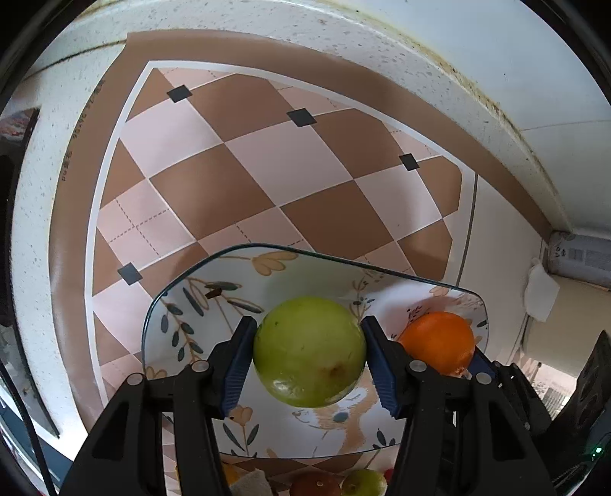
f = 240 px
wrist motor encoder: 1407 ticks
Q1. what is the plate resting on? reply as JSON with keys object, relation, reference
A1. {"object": "plate", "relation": "on", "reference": "checkered mat"}

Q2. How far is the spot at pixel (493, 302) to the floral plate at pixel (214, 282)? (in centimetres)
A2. 27.6

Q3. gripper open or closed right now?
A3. It's partly open, with its fingers closed around a green fruit.

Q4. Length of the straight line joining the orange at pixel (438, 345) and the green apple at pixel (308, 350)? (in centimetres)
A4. 8.6

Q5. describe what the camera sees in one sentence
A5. A black two-fingered gripper holds a round green fruit over a plate with a leaf pattern, with an orange fruit beside it and a brown and pink checkered mat underneath.

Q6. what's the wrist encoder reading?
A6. 1407 ticks

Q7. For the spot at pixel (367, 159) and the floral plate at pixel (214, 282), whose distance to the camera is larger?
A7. spot at pixel (367, 159)

